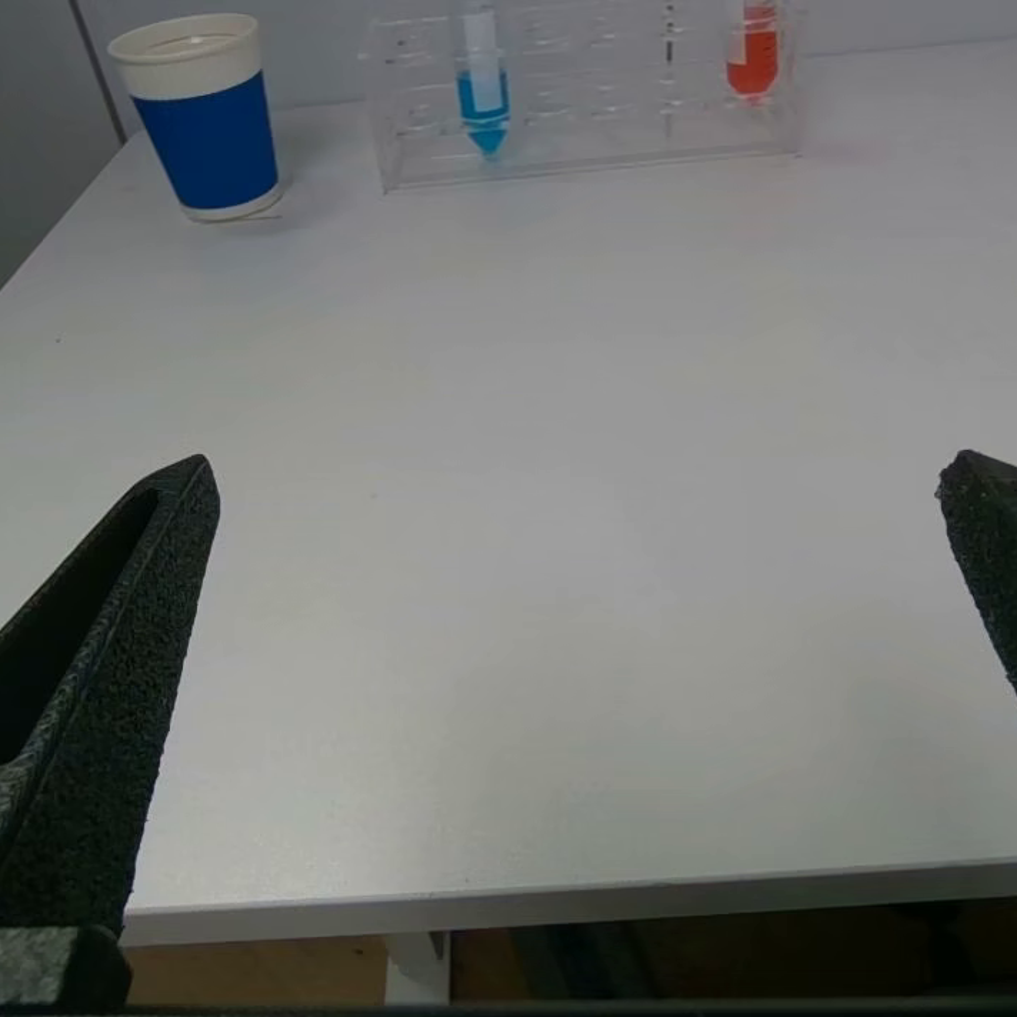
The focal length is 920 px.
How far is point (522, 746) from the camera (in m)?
0.25
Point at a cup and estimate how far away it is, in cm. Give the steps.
Pixel: (189, 59)
Edge pixels: (145, 127), (267, 109)
Size in the image = sqrt((267 - 145)**2 + (127 - 109)**2) = 123 px
True size ~ 6.5 cm
Distance = focal length * true size / size in the image = 920 * 6.5 / 123 = 48.6 cm
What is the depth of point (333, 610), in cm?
29.0
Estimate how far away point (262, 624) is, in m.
0.29
